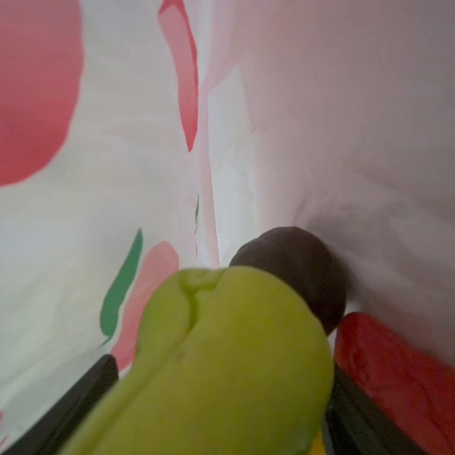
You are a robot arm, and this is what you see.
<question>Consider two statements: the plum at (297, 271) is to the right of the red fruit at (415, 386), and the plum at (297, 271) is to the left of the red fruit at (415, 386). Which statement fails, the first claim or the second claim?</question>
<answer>The first claim.</answer>
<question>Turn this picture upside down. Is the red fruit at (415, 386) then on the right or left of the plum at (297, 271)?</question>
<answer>Left.</answer>
